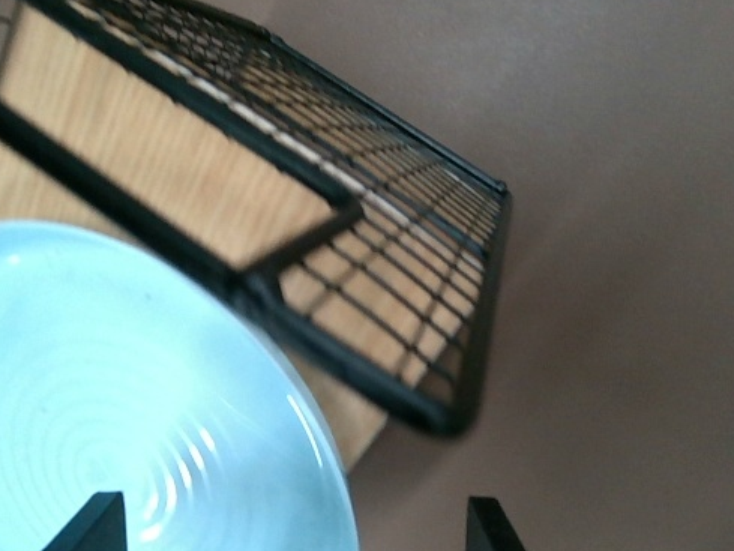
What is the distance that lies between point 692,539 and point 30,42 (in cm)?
38.2

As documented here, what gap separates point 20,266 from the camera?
0.575 ft

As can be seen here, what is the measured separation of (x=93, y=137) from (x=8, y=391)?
9.6 cm

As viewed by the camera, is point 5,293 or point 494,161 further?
point 494,161

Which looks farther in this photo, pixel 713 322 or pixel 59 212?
pixel 713 322

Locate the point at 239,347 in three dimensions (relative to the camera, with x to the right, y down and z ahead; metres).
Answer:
(-0.036, 0.021, 0.164)

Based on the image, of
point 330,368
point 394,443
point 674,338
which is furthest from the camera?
point 394,443

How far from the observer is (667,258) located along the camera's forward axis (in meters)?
0.29

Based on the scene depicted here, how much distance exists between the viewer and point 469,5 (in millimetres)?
284

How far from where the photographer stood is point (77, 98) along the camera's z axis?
6.49 inches

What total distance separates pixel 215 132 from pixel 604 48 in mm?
200

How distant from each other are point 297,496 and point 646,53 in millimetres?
243

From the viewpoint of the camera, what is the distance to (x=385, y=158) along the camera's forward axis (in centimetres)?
19.1

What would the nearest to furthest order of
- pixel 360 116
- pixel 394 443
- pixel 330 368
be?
pixel 330 368 < pixel 360 116 < pixel 394 443

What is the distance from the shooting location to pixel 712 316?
290 mm

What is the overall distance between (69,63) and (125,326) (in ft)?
0.25

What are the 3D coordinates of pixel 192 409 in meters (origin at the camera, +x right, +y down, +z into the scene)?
(-0.054, 0.041, 0.176)

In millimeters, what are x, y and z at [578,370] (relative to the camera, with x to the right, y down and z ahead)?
(113, 51, 314)

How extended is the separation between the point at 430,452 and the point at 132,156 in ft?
0.84

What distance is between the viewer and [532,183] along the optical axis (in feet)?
0.97

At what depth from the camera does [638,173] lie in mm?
283

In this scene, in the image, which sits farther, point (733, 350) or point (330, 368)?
point (733, 350)

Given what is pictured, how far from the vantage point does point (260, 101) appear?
0.540 ft
